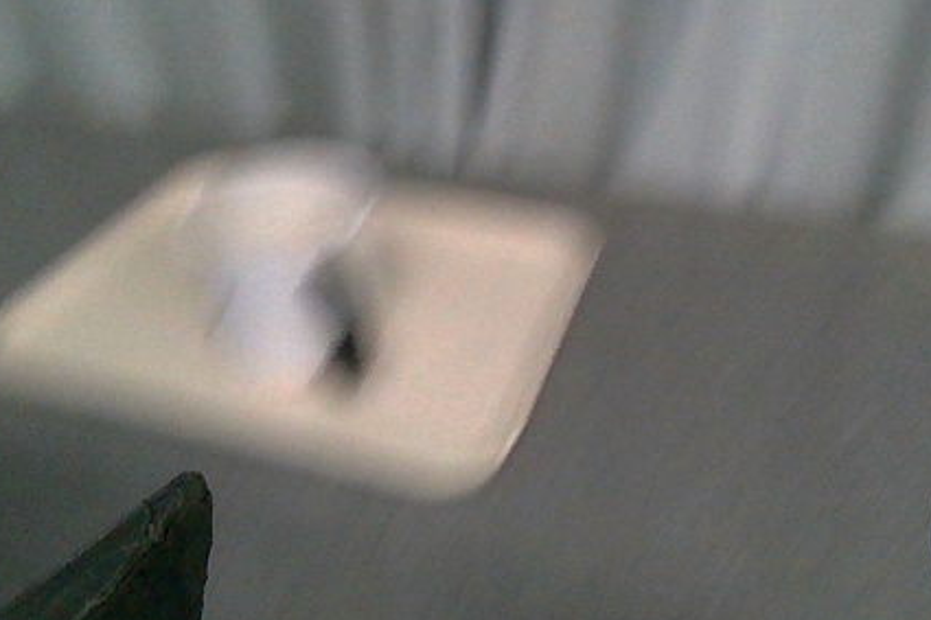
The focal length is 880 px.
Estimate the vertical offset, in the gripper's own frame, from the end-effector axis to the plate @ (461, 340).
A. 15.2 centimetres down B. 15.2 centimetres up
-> A
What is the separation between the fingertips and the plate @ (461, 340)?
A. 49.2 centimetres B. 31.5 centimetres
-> B
